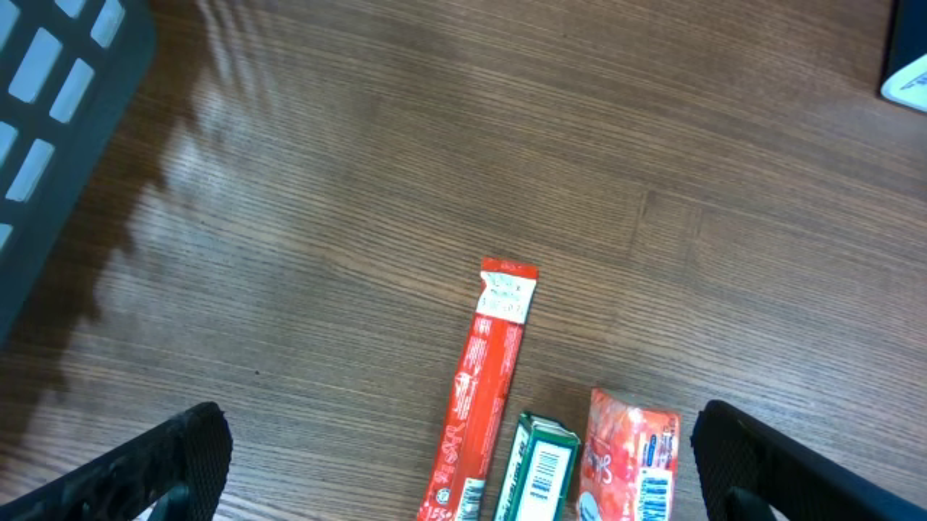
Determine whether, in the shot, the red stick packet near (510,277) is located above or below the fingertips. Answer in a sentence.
In the shot, the red stick packet near (510,277) is above the fingertips.
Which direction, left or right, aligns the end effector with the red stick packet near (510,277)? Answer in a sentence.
The side of the gripper that the red stick packet near (510,277) is on is the right.
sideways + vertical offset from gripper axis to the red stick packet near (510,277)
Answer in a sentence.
In the gripper frame, pointing the fingers straight at the red stick packet near (510,277) calls for a shift of 2.5 cm to the right and 4.7 cm down.
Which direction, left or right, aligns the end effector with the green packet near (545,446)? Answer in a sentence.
The side of the gripper that the green packet near (545,446) is on is the right.
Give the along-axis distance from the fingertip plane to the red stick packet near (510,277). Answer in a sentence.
The fingertips would draw even with the red stick packet near (510,277) after a forward move of 15.3 cm.
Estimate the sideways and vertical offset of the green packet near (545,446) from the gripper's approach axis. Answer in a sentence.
The alignment correction needed for the green packet near (545,446) in the gripper's own frame is 3.9 cm to the right and 10.5 cm down.
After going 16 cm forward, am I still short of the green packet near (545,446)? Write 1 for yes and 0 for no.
0
